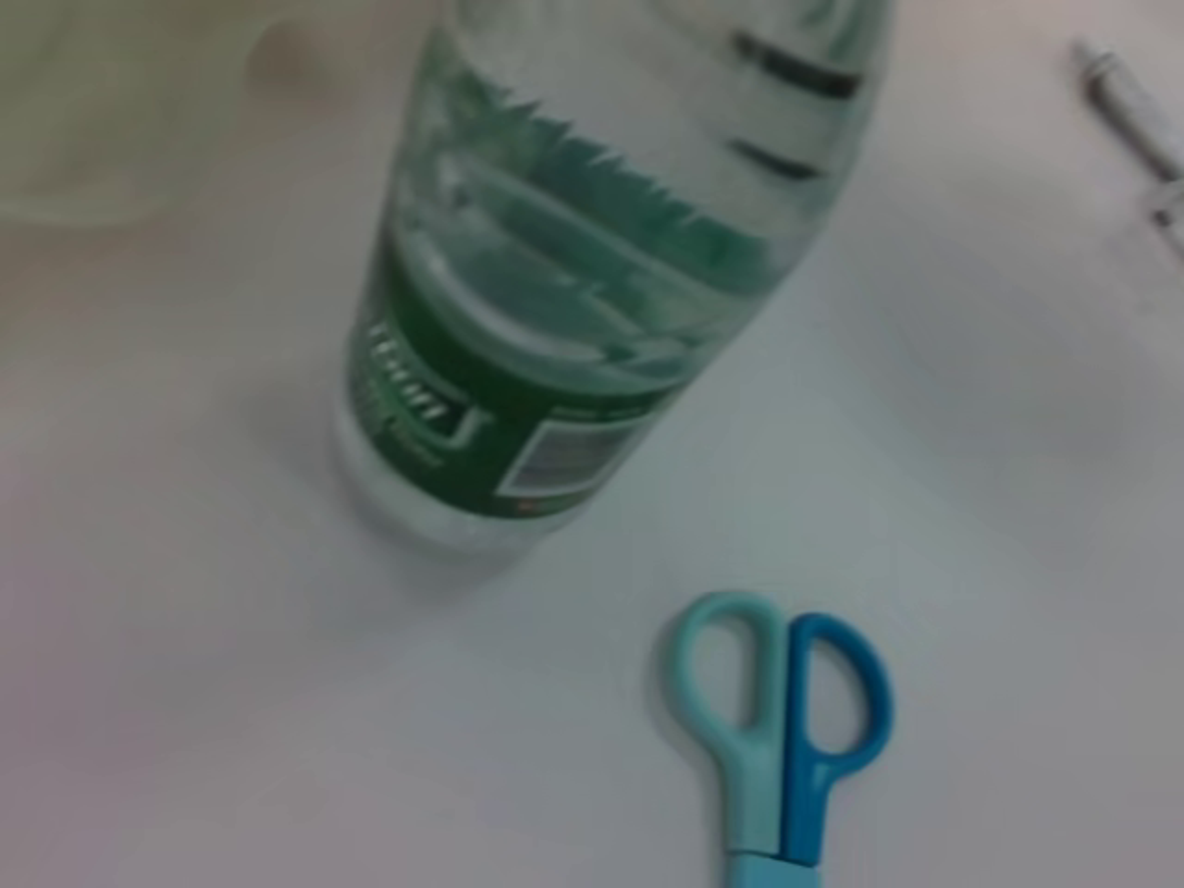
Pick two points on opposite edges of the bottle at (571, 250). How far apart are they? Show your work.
Actual size ≈ 6.0 cm
Edge pixels: (384, 203), (768, 300)
Size in pixels = √((768 − 384)² + (300 − 203)²) = 396 px
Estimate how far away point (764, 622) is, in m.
0.253
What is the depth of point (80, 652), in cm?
20.8
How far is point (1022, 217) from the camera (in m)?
0.343
